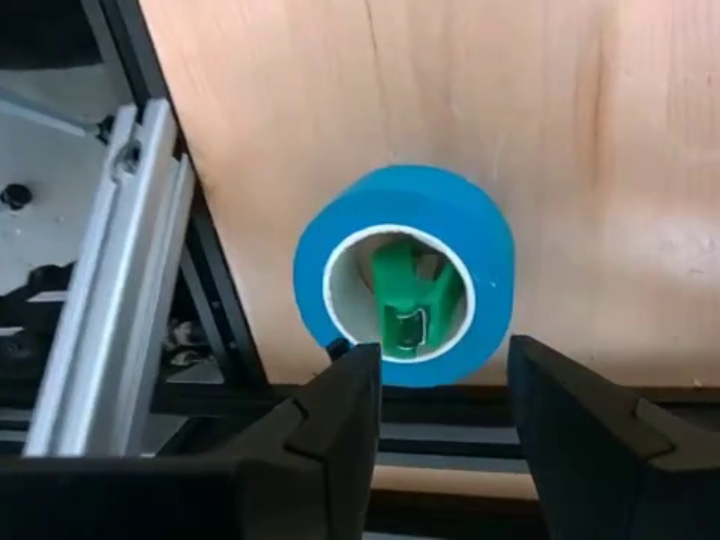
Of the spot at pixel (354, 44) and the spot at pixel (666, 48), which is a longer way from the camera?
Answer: spot at pixel (354, 44)
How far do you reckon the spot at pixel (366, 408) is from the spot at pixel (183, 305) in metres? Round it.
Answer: 0.12
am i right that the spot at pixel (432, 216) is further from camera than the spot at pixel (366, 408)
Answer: Yep.
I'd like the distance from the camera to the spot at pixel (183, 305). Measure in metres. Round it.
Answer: 0.18
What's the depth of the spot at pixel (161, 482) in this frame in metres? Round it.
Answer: 0.04
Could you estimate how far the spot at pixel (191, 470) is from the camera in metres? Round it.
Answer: 0.04
